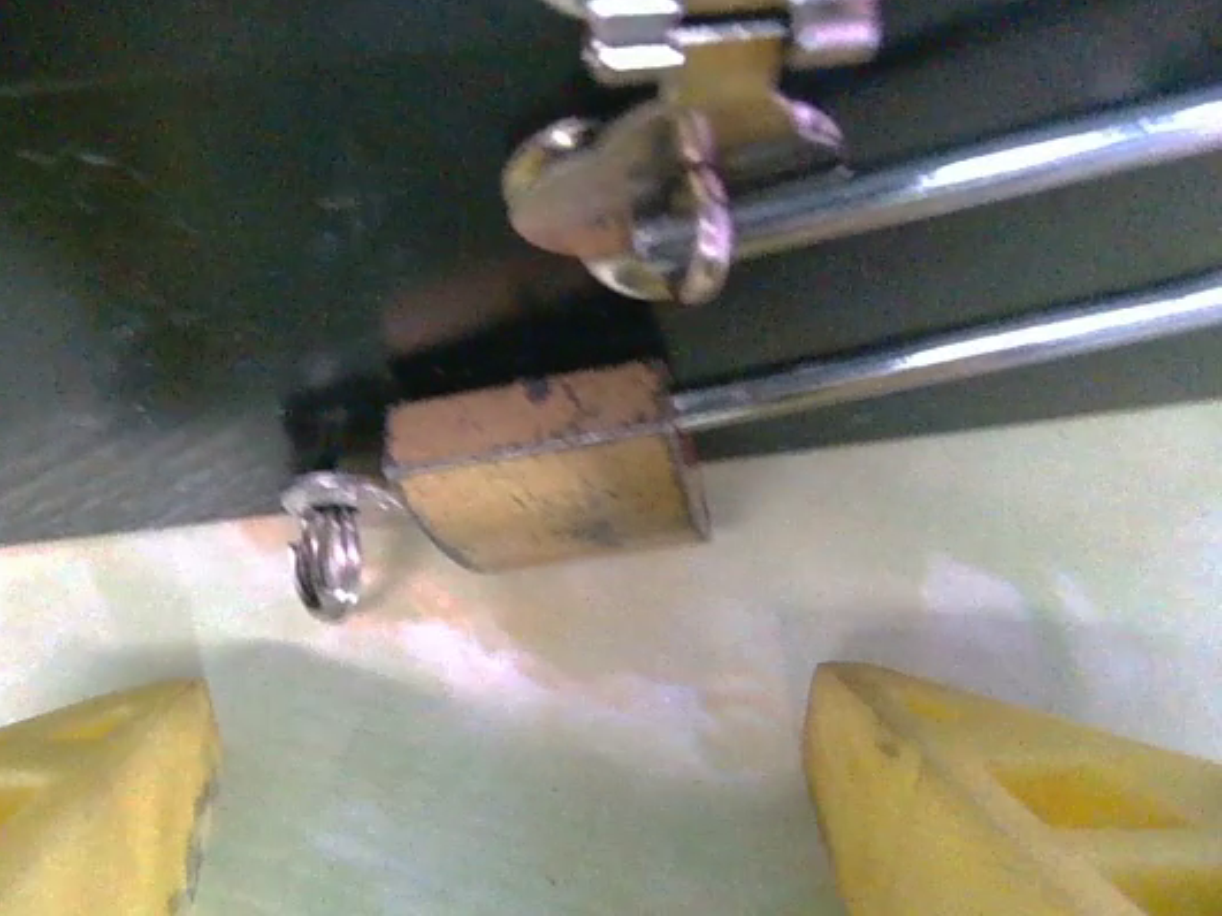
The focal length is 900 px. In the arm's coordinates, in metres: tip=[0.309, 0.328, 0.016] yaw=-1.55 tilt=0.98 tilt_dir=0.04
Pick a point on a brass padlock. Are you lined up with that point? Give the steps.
Brass padlock: at (544, 475)
Spot straight below the gripper: (510, 725)
Error right in the image ≈ 0.005 m
Error up in the image ≈ 0.018 m
Image right, in the arm's axes = (cos(yaw), sin(yaw)) = (cos(-1.55), sin(-1.55)) = (0.021, -1.000)
Image up, in the arm's axes = (-sin(yaw), cos(yaw)) = (1.000, 0.021)
Move = error right × image right + error up × image up = 0.005 × (0.021, -1.000) + 0.018 × (1.000, 0.021) = (0.018, -0.005) m
Target = tip + move = (0.309, 0.328) + (0.018, -0.005) = (0.327, 0.323) m
Length of the move = √(0.018² + (-0.005)²) = 0.019 m
Lined up (within 0.02 m)? 0.019 < 0.02, so yes
